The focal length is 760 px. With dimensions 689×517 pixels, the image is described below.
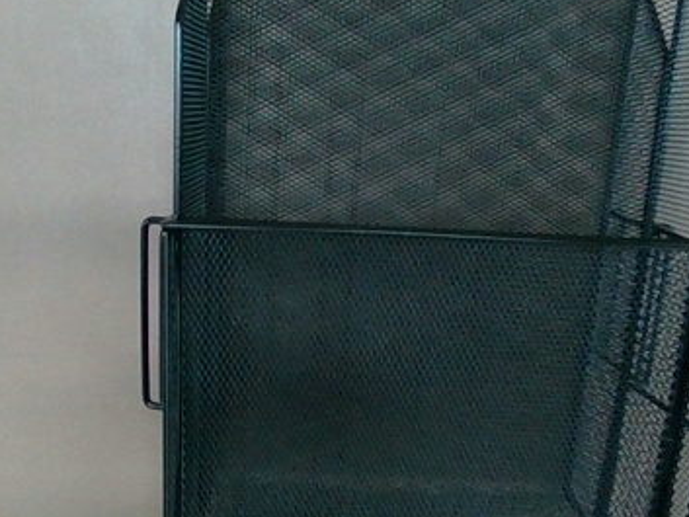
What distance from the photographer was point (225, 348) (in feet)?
1.557

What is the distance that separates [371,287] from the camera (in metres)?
0.470

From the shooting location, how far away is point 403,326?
1.563ft

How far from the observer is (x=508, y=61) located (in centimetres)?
45.2

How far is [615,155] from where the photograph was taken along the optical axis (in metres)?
0.463

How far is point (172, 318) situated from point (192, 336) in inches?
1.36

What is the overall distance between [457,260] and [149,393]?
0.693 ft

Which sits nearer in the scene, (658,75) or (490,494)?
(658,75)

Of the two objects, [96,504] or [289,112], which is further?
[96,504]

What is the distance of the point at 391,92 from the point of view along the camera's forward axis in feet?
1.485

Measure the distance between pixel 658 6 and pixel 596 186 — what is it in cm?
10.6

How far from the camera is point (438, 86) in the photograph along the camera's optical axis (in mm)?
453

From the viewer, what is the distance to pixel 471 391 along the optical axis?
0.486 metres

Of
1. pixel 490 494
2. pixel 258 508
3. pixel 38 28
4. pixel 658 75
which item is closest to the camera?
pixel 658 75

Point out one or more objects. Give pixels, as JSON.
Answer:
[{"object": "mesh basket", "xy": [426, 402]}]

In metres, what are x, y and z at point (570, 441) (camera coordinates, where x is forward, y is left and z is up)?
(0.494, -0.148, -0.120)

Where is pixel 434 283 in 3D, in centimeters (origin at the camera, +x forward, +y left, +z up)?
(47.2, -5.5, -1.6)

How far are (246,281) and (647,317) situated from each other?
0.230 metres
